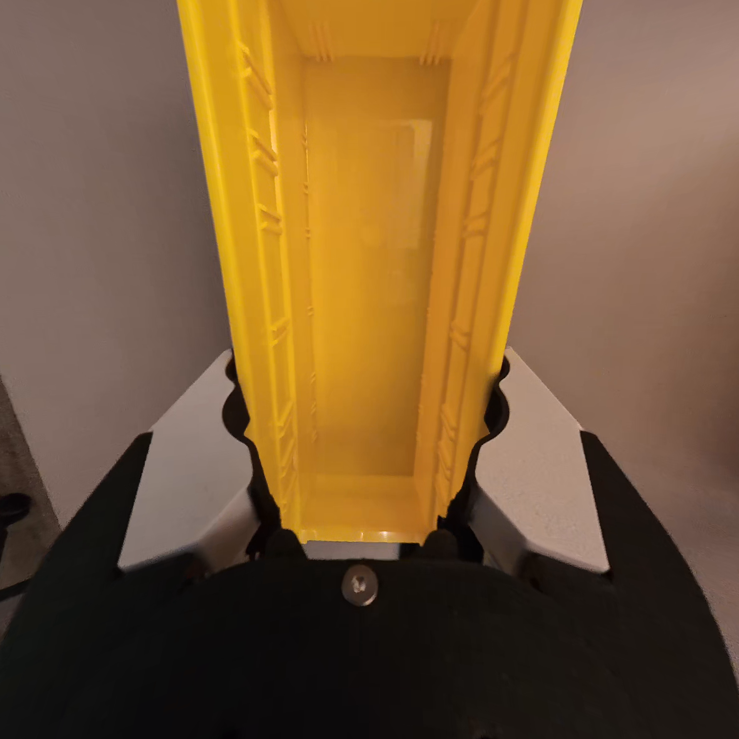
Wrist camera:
How far away does the long yellow bin at x=372, y=240 sit from the point where this was shot? I need it in inches. I'd estimate 7.0 in.
How far away does the surface at x=504, y=177 sit from the point where this was shot? I need it in inches. I'd estimate 4.1 in.
How far away does the grey table at x=100, y=240 sit from the point where this was shot? I need it in inches. I'd estimate 8.1 in.
How far away does the surface at x=154, y=28 sit from the point where this was shot? I need it in inches. I'd estimate 6.6 in.
How far away does the surface at x=206, y=198 sit from the point where this was shot? I need it in inches. I'd estimate 7.6 in.
How far away does the surface at x=419, y=467 sit from the point where this was shot? I need it in inches. I'd estimate 8.5 in.
